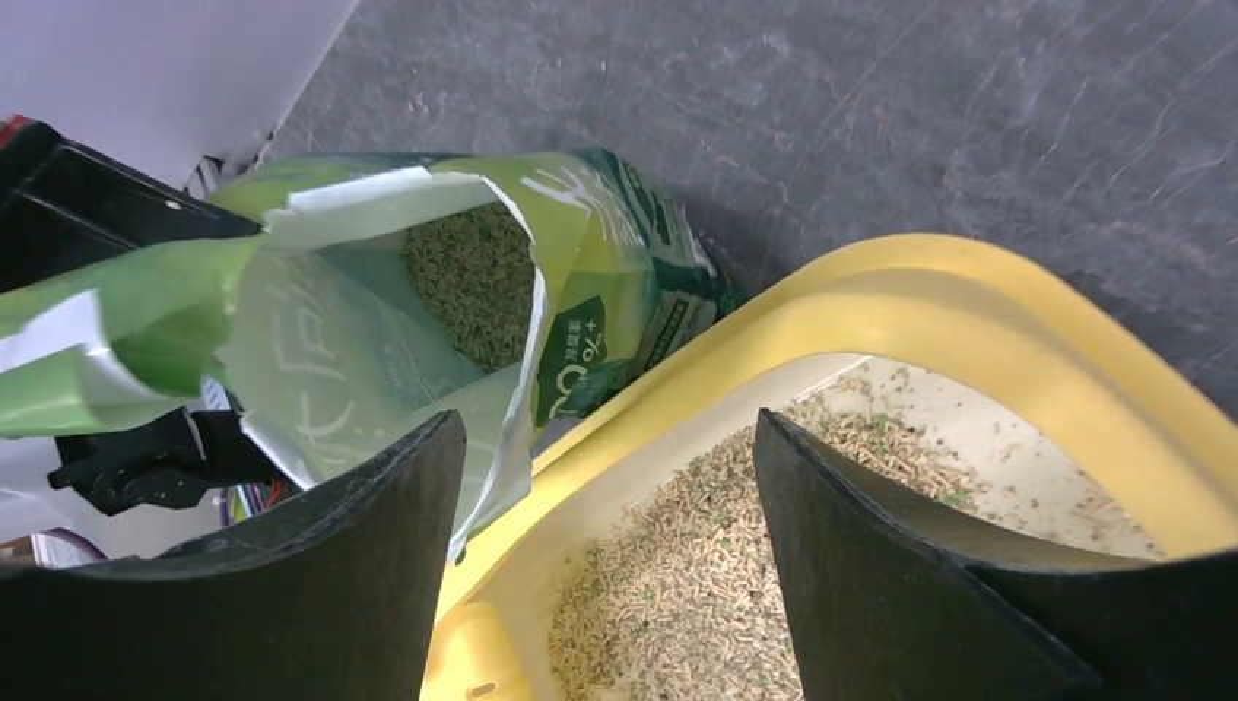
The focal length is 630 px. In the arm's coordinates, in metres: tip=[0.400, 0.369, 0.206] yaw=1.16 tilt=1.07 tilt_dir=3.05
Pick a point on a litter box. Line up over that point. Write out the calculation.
Litter box: at (913, 310)
Spot straight below the gripper: (690, 422)
Gap right in the picture ≈ 0.065 m
Gap up in the picture ≈ 0.026 m
Picture right, in the arm's axes = (cos(yaw), sin(yaw)) = (cos(1.16), sin(1.16)) = (0.399, 0.917)
Picture up, in the arm's axes = (-sin(yaw), cos(yaw)) = (-0.917, 0.399)
Move = gap right × picture right + gap up × picture up = 0.065 × (0.399, 0.917) + 0.026 × (-0.917, 0.399) = (0.002, 0.070) m
New position = tip + move = (0.400, 0.369) + (0.002, 0.070) = (0.402, 0.439) m
Length of the move = √(0.002² + 0.070²) = 0.070 m
Lined up already (within 0.02 m)? 0.070 ≥ 0.02, so no
